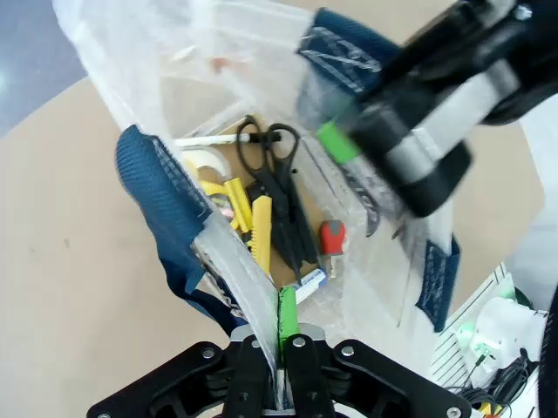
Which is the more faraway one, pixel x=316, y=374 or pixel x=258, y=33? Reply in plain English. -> Pixel x=258, y=33, it's more distant.
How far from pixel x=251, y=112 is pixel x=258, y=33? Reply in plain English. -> The distance is about 12.9 centimeters.
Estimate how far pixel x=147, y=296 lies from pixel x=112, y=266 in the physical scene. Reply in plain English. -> ~5.9 centimeters
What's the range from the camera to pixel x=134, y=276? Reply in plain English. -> 36.1 centimeters.
